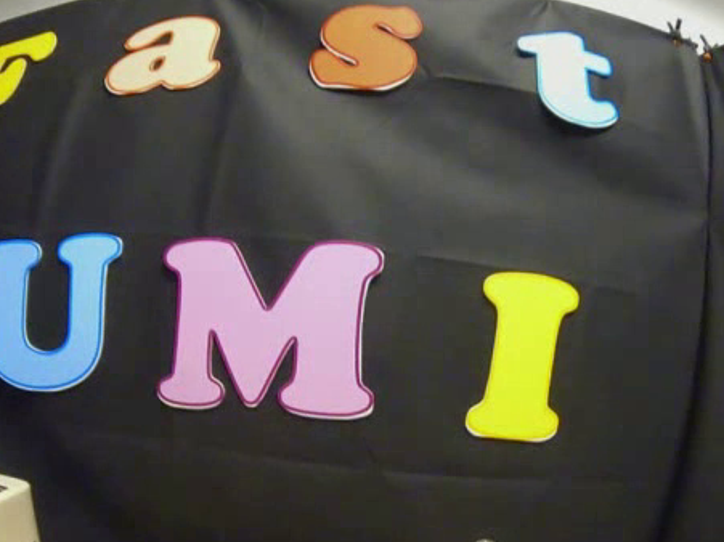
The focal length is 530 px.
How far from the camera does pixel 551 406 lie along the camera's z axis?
773mm

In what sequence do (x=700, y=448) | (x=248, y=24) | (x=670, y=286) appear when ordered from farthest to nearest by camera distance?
(x=248, y=24), (x=670, y=286), (x=700, y=448)

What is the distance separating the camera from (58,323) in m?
0.82

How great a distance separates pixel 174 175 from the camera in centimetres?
87.3

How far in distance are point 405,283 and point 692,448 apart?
0.62 meters

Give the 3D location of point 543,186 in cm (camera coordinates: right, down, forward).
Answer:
(31.1, -18.2, 86.4)

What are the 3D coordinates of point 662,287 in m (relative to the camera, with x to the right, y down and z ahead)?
(0.536, 0.005, 0.821)

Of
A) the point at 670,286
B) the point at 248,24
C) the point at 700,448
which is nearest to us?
the point at 700,448

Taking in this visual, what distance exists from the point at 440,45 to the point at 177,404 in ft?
2.97

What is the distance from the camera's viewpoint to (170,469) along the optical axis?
2.497 feet

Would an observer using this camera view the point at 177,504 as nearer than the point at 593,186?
Yes

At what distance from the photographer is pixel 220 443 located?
76.9 centimetres

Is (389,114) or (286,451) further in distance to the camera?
(389,114)

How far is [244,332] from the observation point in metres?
0.81

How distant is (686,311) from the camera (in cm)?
81.2

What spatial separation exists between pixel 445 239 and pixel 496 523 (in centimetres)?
54.2

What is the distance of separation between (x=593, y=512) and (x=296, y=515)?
516 mm

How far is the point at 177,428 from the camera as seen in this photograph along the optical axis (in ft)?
2.55

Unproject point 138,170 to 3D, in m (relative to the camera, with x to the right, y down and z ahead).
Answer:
(-0.404, -0.231, 0.877)

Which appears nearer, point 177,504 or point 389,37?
point 177,504

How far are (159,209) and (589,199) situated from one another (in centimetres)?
75.2

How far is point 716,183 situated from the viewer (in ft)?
2.86

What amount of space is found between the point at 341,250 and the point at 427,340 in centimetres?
21.4
